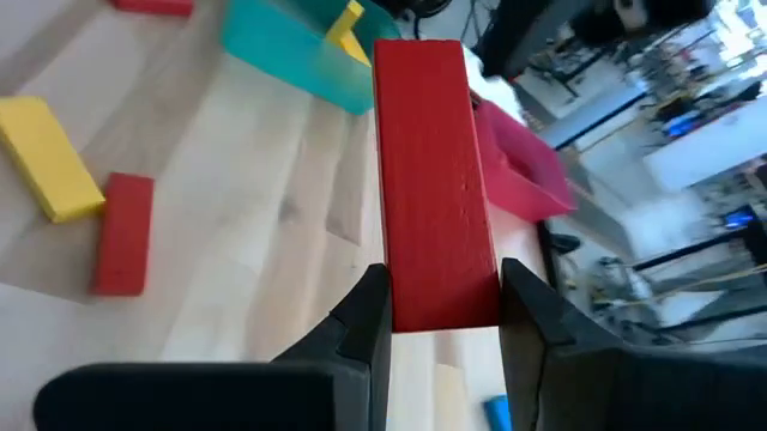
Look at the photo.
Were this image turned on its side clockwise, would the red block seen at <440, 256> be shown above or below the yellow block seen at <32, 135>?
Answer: below
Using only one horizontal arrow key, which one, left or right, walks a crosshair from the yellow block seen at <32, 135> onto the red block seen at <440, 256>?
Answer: right
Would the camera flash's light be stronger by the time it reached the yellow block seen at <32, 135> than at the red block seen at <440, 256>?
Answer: no
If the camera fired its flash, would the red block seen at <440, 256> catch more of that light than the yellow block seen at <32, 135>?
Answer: yes
